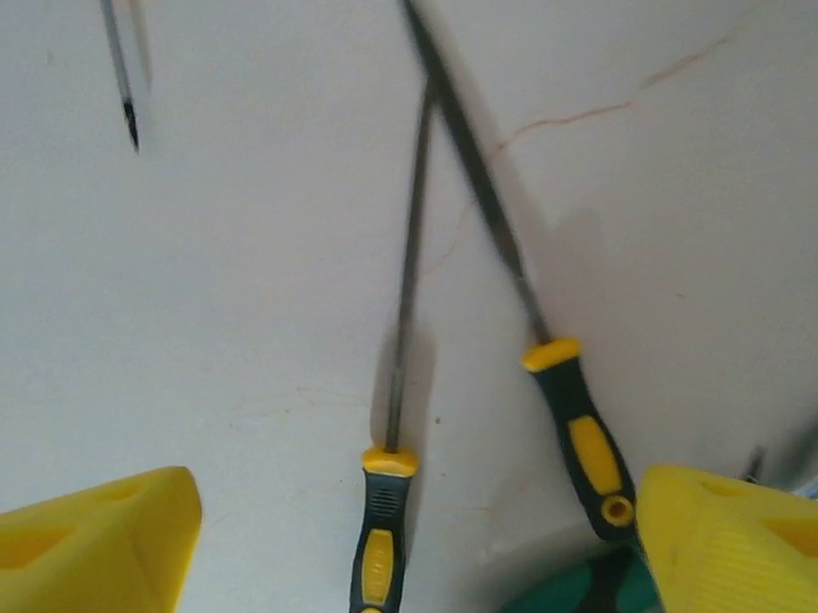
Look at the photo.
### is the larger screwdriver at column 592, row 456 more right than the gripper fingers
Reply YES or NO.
YES.

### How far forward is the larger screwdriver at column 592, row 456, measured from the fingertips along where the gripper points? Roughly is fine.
0.04 m more.

